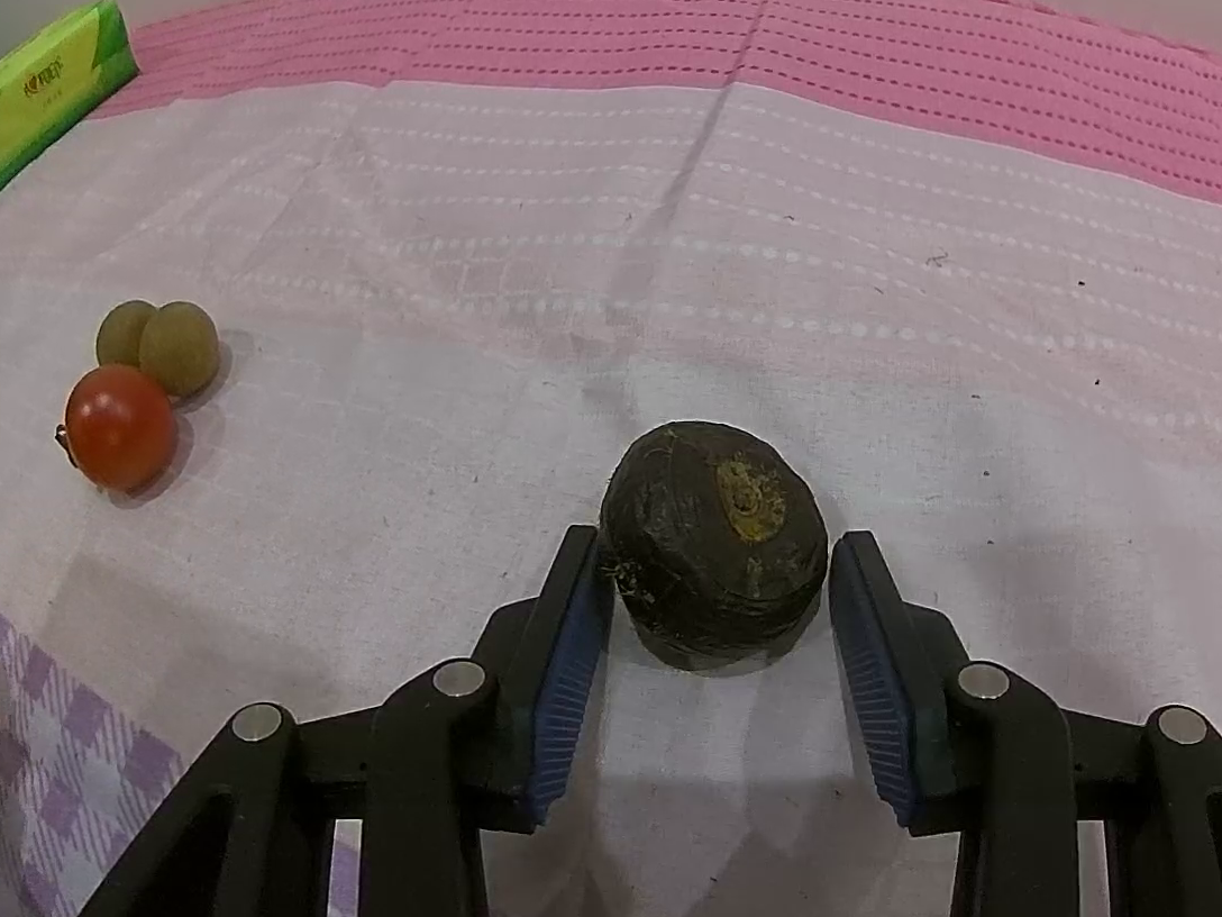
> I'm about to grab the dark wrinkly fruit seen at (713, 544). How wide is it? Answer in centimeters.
about 3.5 cm
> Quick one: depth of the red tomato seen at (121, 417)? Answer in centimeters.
about 11.7 cm
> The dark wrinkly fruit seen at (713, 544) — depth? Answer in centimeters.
about 10.2 cm
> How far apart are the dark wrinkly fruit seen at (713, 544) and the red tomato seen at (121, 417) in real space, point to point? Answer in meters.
about 0.140 m
